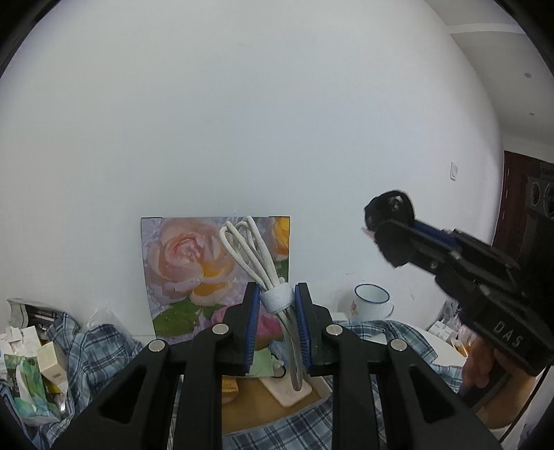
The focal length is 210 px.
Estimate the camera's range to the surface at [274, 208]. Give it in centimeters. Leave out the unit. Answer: 44.7
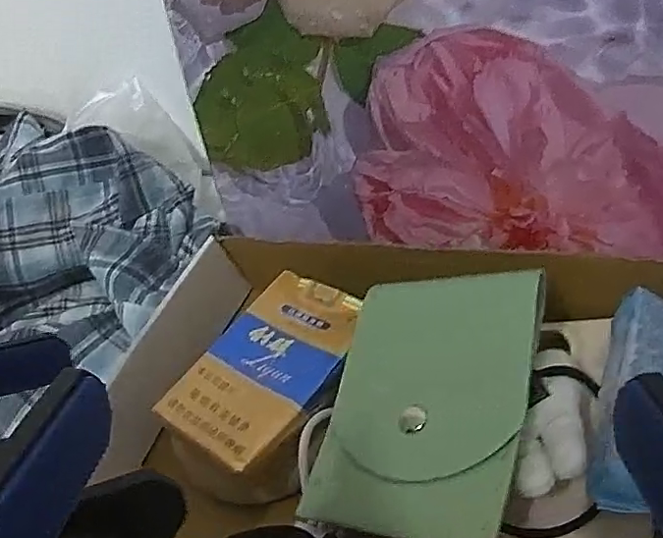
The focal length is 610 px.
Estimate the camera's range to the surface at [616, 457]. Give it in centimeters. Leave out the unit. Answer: 14.7
